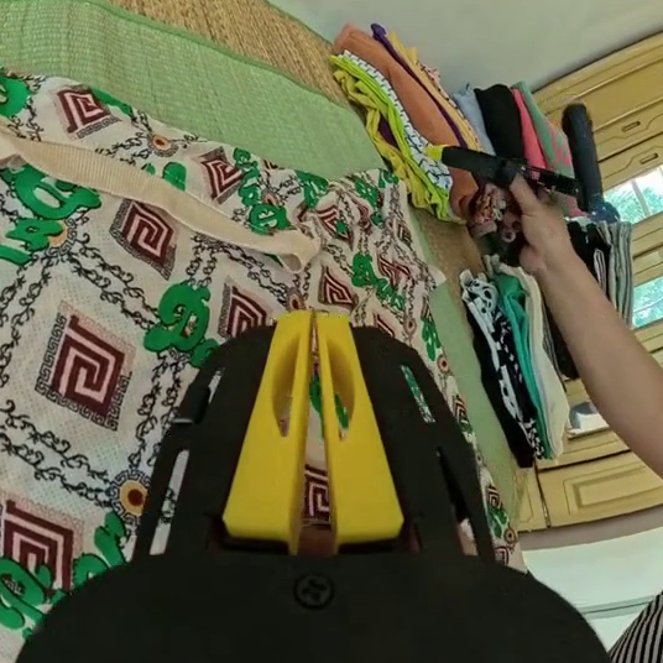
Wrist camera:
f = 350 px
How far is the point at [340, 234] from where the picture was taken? That's 368mm.
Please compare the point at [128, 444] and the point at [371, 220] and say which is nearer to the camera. The point at [128, 444], by the look of it.
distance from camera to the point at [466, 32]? About 715mm from the camera.
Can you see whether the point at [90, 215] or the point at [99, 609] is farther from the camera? The point at [90, 215] is the farther one.
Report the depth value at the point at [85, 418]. 135mm from the camera.
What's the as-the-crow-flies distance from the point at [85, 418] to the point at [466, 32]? It comes to 1156mm.
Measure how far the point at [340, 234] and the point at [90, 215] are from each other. My estimate is 256mm.
